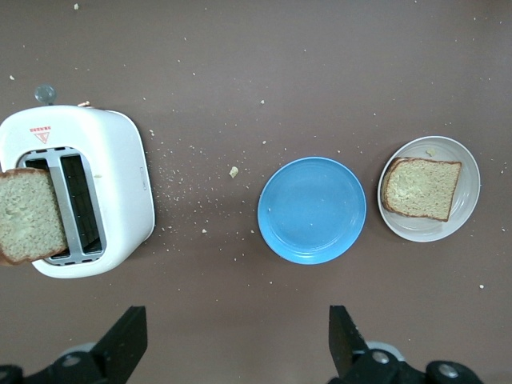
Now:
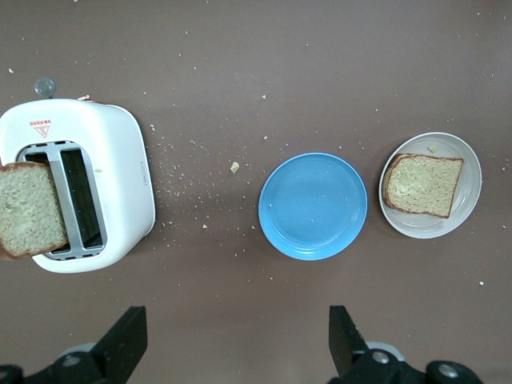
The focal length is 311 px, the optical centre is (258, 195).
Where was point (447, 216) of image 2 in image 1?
[446, 219]
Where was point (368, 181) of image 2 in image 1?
[367, 185]
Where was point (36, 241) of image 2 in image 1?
[35, 246]
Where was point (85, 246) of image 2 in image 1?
[84, 251]
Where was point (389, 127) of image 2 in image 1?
[387, 131]
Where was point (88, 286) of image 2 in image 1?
[88, 290]
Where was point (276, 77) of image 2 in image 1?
[274, 82]
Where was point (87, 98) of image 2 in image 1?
[87, 104]
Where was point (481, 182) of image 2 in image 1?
[479, 185]
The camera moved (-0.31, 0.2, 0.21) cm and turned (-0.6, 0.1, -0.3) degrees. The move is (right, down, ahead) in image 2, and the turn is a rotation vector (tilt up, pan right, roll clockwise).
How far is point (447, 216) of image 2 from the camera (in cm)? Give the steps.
In image 1: (446, 219)
Lens distortion: small
Corrected for the turn = (446, 219) rotated by (0.6, -0.1, 0.3) degrees = (445, 217)
Parallax in x = 445 − 447 = -2 px, too small to triangulate
Depth ≈ 57.9 cm
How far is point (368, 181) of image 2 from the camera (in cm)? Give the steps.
In image 1: (367, 185)
Lens distortion: small
Corrected for the turn = (367, 185) rotated by (0.6, -0.1, 0.3) degrees = (366, 182)
Parallax in x = 366 − 368 = -2 px, too small to triangulate
Depth ≈ 57.8 cm
